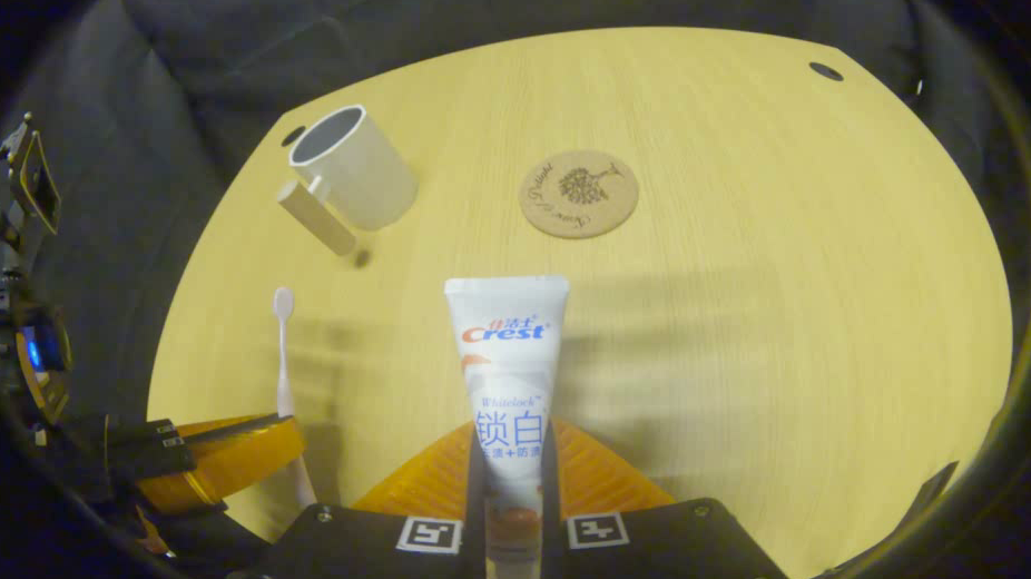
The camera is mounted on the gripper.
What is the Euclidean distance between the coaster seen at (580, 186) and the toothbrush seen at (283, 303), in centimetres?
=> Approx. 23.3 centimetres.
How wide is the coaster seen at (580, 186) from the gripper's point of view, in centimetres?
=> Approx. 9.2 centimetres.
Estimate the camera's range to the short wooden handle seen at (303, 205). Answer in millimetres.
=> Approx. 211 millimetres.
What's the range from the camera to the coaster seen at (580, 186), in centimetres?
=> Approx. 26.8 centimetres.
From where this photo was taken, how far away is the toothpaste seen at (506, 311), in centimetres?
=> Approx. 11.1 centimetres.
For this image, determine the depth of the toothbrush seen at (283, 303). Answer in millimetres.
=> Approx. 191 millimetres.
